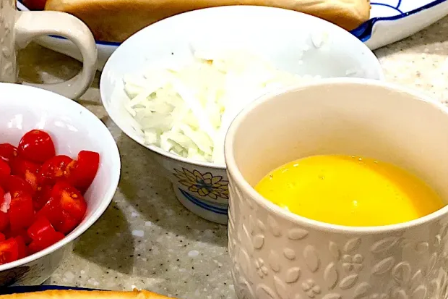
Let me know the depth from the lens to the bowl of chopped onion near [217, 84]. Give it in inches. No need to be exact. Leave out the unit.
21

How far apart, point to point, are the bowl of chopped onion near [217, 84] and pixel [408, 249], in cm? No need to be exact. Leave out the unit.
15

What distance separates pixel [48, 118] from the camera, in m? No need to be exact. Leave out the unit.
0.50

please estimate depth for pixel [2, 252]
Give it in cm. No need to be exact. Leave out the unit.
44

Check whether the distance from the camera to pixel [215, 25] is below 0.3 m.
no

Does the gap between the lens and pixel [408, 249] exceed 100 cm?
no

